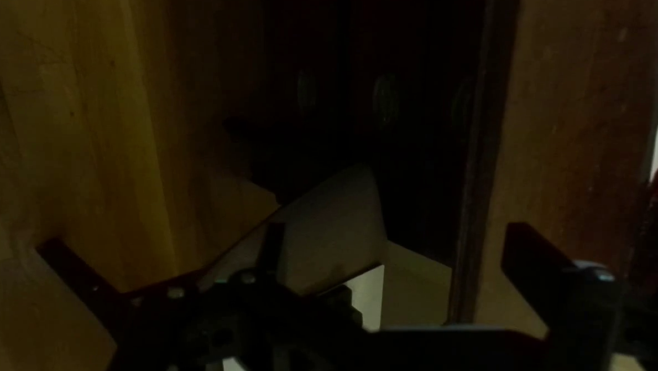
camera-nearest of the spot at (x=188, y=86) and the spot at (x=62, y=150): The spot at (x=62, y=150).
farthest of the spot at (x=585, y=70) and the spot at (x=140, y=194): The spot at (x=140, y=194).
